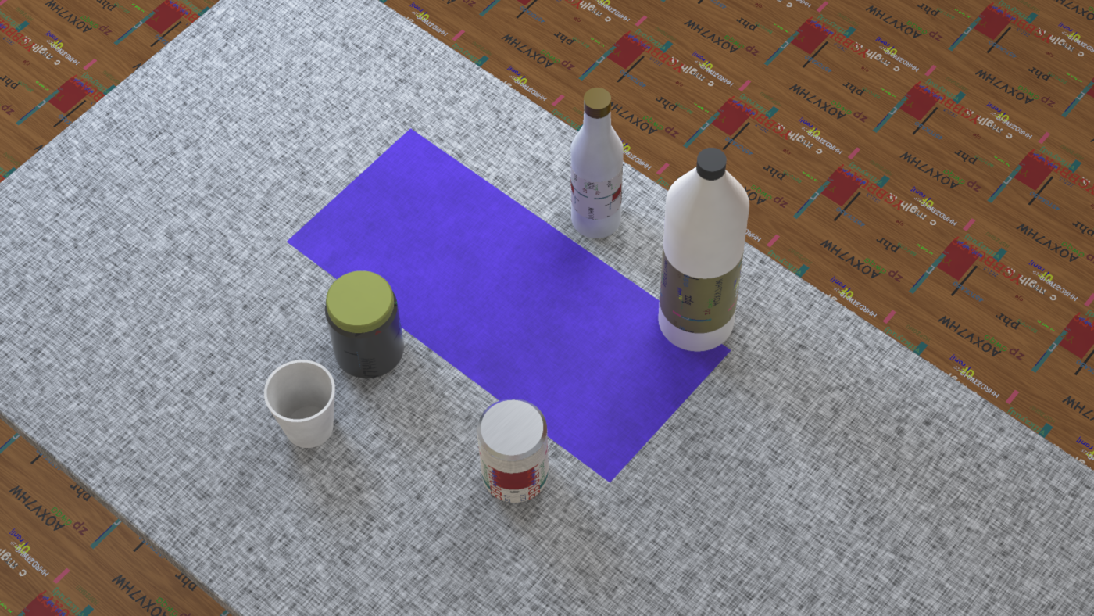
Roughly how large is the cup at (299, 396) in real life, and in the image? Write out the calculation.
Physical size: about 9.6 cm
Endpoints: (299, 359), (299, 446)
Apparent size = 446 - 359 = 87 px
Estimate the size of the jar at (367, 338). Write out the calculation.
Physical size: about 12.6 cm
Endpoints: (353, 272), (376, 376)
Apparent size = sqrt((376 - 353)^2 + (376 - 272)^2) = 107 px
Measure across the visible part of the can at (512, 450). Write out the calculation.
Physical size: about 7.1 cm
Endpoints: (479, 451), (547, 449)
Apparent size = sqrt((547 - 479)^2 + (451 - 449)^2) = 68 px
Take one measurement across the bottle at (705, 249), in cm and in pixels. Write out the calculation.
Physical size: about 8.5 cm
Endpoints: (663, 246), (742, 252)
Apparent size = sqrt((742 - 663)^2 + (252 - 246)^2) = 79 px
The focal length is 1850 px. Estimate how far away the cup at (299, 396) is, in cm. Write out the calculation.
Distance = focal length * physical size / apparent size = 1850 * 9.6 / 87 = 204.1 cm
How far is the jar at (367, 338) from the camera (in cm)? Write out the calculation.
Distance = focal length * physical size / apparent size = 1850 * 12.6 / 107 = 217.9 cm
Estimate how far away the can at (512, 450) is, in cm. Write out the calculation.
Distance = focal length * physical size / apparent size = 1850 * 7.1 / 68 = 193.2 cm
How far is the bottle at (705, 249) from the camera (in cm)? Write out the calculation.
Distance = focal length * physical size / apparent size = 1850 * 8.5 / 79 = 199.1 cm
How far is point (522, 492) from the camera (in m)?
1.999
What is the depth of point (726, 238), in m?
1.930
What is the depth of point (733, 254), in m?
1.967
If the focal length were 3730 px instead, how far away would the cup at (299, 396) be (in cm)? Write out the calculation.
Distance = focal length * physical size / apparent size = 3730 * 9.6 / 87 = 411.6 cm
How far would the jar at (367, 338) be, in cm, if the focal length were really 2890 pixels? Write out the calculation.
Distance = focal length * physical size / apparent size = 2890 * 12.6 / 107 = 340.3 cm
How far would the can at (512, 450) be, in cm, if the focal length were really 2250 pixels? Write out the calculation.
Distance = focal length * physical size / apparent size = 2250 * 7.1 / 68 = 234.9 cm
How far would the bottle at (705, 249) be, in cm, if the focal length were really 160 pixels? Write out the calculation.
Distance = focal length * physical size / apparent size = 160 * 8.5 / 79 = 17.2 cm
